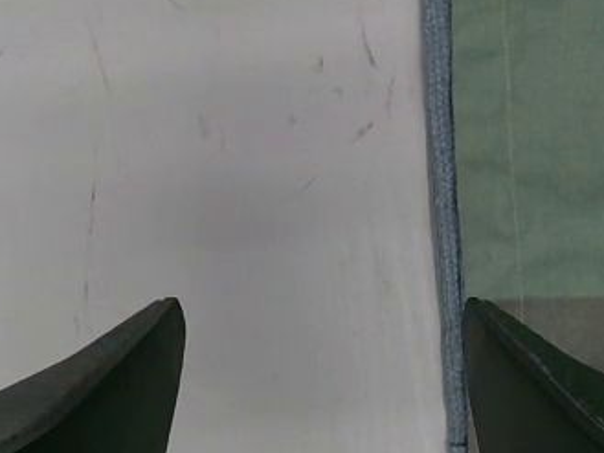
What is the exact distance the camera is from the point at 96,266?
0.297m

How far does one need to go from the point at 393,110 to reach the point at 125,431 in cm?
19.0

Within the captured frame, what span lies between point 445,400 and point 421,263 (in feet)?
0.172

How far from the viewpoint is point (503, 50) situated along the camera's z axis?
0.259 meters

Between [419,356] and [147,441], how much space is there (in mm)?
166

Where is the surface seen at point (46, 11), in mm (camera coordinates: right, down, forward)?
(-106, -89, 302)

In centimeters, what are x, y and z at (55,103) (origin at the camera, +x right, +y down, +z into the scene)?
(-10.1, -5.1, 30.1)

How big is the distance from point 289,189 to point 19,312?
126 millimetres

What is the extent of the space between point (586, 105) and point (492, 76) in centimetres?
3.5

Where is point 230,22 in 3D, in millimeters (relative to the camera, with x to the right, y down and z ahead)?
(-28, -80, 286)

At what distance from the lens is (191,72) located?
0.949ft

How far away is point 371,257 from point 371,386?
0.049 m

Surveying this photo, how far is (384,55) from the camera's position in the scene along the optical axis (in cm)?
27.4

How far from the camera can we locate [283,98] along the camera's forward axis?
0.282m

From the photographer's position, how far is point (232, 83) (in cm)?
28.6

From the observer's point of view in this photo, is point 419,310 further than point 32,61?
No

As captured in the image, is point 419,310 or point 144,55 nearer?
point 419,310

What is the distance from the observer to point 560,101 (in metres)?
0.256

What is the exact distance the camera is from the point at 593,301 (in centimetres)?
25.4

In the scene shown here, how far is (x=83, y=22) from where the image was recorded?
29.9 cm
